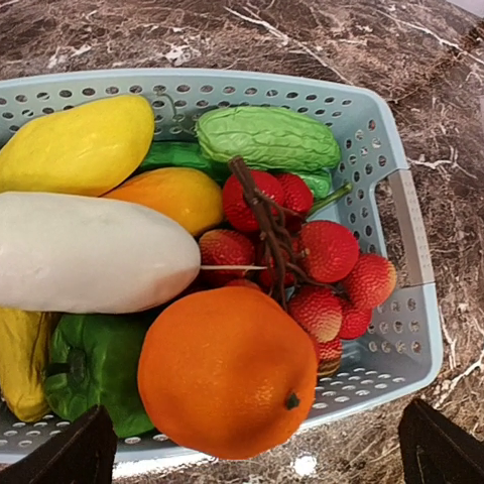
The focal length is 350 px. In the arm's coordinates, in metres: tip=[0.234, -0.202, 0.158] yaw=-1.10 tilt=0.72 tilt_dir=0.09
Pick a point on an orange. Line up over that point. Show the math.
Orange: at (229, 363)
Where the gripper would land: (243, 413)
Error right in the picture ≈ -0.004 m
Error up in the picture ≈ 0.018 m
Picture right, in the arm's axes = (cos(yaw), sin(yaw)) = (cos(-1.10), sin(-1.10)) = (0.454, -0.891)
Picture up, in the arm's axes = (-sin(yaw), cos(yaw)) = (0.891, 0.454)
Move = error right × picture right + error up × picture up = -0.004 × (0.454, -0.891) + 0.018 × (0.891, 0.454) = (0.014, 0.012) m
New position = tip + move = (0.234, -0.202) + (0.014, 0.012) = (0.248, -0.190) m
Length of the move = √(0.014² + 0.012²) = 0.018 m
Lined up before moving (within 0.02 m)? 0.018 < 0.02, so yes
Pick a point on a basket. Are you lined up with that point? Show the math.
Basket: at (394, 360)
Where the gripper would land: (243, 413)
Error right in the picture ≈ 0.135 m
Error up in the picture ≈ 0.002 m
Picture right, in the arm's axes = (cos(yaw), sin(yaw)) = (cos(-1.10), sin(-1.10)) = (0.454, -0.891)
Picture up, in the arm's axes = (-sin(yaw), cos(yaw)) = (0.891, 0.454)
Move = error right × picture right + error up × picture up = 0.135 × (0.454, -0.891) + 0.002 × (0.891, 0.454) = (0.063, -0.119) m
New position = tip + move = (0.234, -0.202) + (0.063, -0.119) = (0.297, -0.321) m
Length of the move = √(0.063² + (-0.119)²) = 0.135 m
Lined up (within 0.02 m)? 0.135 ≥ 0.02, so no
